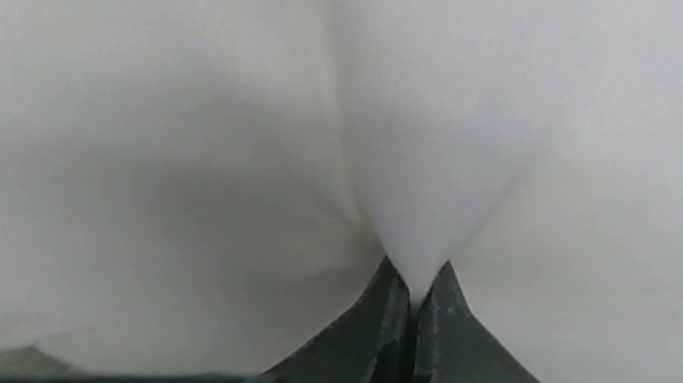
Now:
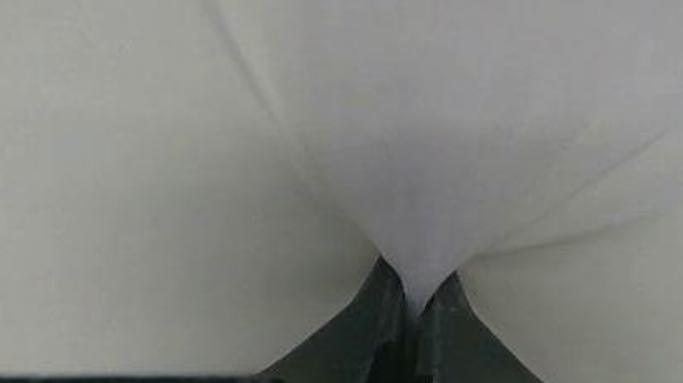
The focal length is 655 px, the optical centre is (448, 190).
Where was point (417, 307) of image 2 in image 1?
on the gripper
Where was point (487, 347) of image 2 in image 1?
on the gripper
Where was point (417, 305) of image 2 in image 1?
on the gripper
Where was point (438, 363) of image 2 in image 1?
on the gripper
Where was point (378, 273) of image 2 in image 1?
on the gripper
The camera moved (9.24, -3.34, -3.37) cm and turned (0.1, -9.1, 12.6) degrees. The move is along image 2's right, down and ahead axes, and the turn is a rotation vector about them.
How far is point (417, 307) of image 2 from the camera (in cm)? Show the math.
Match in image 1: it moves with the camera, so can't triangulate
Depth by eye ≈ 11.0 cm
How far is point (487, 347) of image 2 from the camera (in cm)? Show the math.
Match in image 1: it moves with the camera, so can't triangulate
Depth by eye ≈ 9.2 cm
